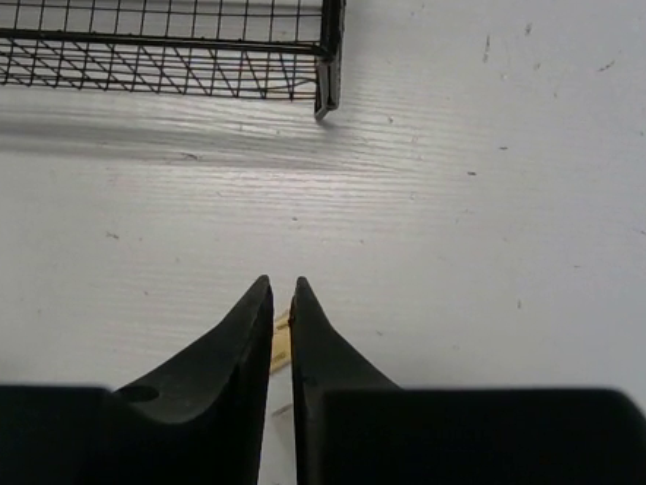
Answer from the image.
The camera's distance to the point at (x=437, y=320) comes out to 307 millimetres.
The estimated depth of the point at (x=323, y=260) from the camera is 309 millimetres.
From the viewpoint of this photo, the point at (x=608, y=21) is 308 millimetres away.
